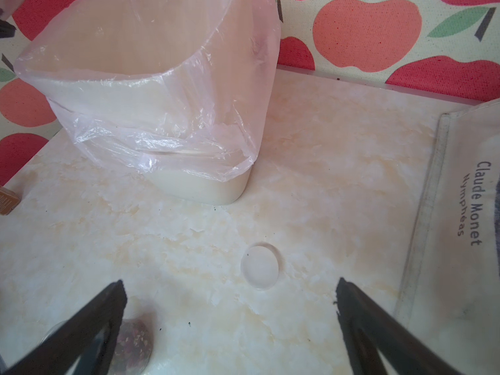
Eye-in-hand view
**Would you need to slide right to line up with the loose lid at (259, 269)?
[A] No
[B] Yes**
B

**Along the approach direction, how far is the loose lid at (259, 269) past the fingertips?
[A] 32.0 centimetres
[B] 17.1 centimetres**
B

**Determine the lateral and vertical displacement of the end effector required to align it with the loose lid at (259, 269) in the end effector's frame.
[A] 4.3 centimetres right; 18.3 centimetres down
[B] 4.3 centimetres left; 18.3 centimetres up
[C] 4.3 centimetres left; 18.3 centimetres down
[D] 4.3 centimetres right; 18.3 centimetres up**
A

